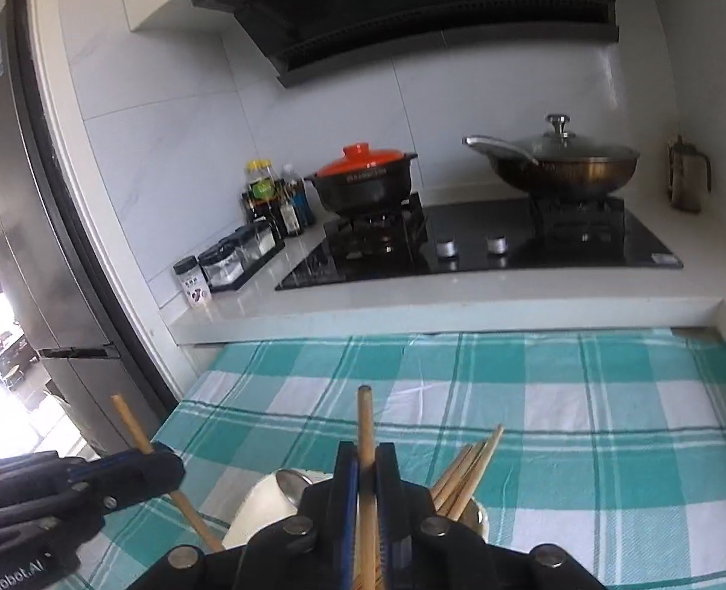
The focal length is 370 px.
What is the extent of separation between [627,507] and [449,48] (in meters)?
1.022

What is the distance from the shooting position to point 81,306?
73.2cm

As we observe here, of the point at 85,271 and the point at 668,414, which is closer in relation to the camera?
the point at 668,414

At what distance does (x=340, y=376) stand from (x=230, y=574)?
1.526 ft

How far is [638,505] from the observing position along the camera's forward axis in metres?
0.227

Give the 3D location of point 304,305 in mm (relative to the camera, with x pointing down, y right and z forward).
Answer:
(17, -100, 630)

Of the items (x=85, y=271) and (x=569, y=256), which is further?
(x=85, y=271)

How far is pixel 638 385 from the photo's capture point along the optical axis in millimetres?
350

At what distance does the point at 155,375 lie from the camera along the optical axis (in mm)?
734

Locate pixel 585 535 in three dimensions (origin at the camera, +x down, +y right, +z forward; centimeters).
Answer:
(19.8, 19.6, 22.6)

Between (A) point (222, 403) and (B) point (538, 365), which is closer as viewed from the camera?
(B) point (538, 365)

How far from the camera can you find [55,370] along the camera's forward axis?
106.2 cm

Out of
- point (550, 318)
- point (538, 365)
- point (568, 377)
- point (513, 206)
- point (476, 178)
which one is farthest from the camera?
point (476, 178)

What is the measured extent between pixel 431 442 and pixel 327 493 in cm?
31.9

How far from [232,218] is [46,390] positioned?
1574 millimetres

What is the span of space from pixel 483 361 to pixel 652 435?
0.243 meters

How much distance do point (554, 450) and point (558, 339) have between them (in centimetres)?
18.7

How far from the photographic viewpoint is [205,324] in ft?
2.277

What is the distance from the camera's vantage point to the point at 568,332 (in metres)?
0.467

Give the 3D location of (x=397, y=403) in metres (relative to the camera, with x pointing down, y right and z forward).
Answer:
(0.133, 0.043, 0.444)

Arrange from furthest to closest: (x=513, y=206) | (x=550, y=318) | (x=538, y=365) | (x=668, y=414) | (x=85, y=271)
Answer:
(x=513, y=206), (x=85, y=271), (x=550, y=318), (x=538, y=365), (x=668, y=414)

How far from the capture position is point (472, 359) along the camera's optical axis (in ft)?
1.565

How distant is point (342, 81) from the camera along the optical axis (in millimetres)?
931
